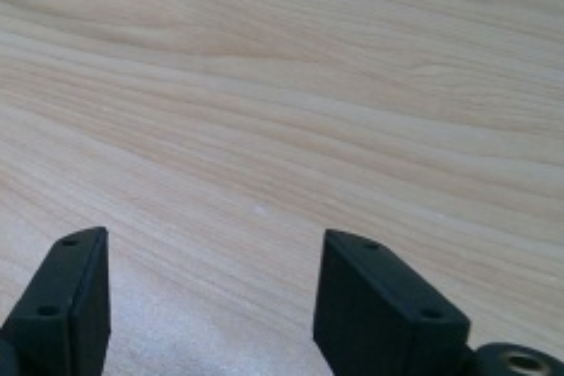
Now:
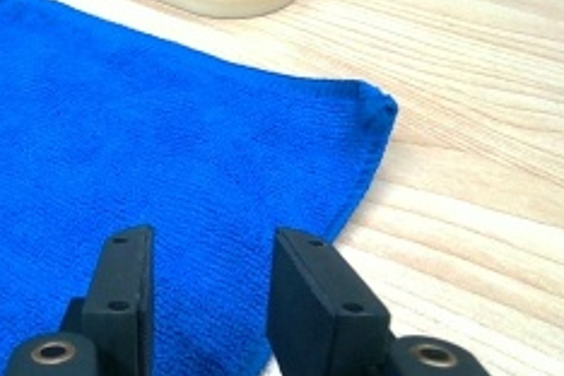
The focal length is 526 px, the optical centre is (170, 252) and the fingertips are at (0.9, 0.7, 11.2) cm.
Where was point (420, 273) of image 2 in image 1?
[280, 142]
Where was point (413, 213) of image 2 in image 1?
[277, 104]
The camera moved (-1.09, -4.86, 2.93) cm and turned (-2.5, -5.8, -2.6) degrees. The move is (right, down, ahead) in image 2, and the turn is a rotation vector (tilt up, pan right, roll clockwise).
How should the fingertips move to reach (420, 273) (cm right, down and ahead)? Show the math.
Match in image 1: (280, 142)
Lens distortion: small
With the camera's turn undone = (280, 142) rotated by (2.5, 5.8, 2.6) degrees = (344, 121)
Shift in y = 121 - 273 = -152 px
Pixels from centre = 121 - 252 = -131 px
Depth = (focal length * move down - pixels from centre * move ahead) / shift = (526 * (-4.86) - (-131) * 2.93) / (-152) = (-2556.36 - (-383.83)) / (-152) = -2172.53 / (-152) = 14.3 cm
Right of the camera = (x - centre x) * depth / focal length = (420 - 170) * 14.3 / 526 = 6.8 cm
Down from the camera = (y - centre y) * depth / focal length = (273 - 252) * 14.3 / 526 = 0.6 cm
From the fingertips = (right, down, depth) - fingertips = (6.8, 0.6, 14.3) - (0.9, 0.7, 11.2) = (5.9, -0.1, 3.1) cm
Would the fingertips close on that exact spot? no
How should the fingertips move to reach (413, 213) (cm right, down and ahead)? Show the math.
Match in image 1: (277, 104)
Lens distortion: small
With the camera's turn undone = (277, 104) rotated by (2.5, 5.8, 2.6) degrees = (343, 81)
Shift in y = 81 - 213 = -132 px
Pixels from centre = 81 - 252 = -171 px
Depth = (focal length * move down - pixels from centre * move ahead) / shift = (526 * (-4.86) - (-171) * 2.93) / (-132) = (-2556.36 - (-501.03)) / (-132) = -2055.33 / (-132) = 15.6 cm
Right of the camera = (x - centre x) * depth / focal length = (413 - 170) * 15.6 / 526 = 7.2 cm
Down from the camera = (y - centre y) * depth / focal length = (213 - 252) * 15.6 / 526 = -1.2 cm
From the fingertips = (right, down, depth) - fingertips = (7.2, -1.2, 15.6) - (0.9, 0.7, 11.2) = (6.3, -1.9, 4.4) cm
Would the fingertips close on that exact spot? no
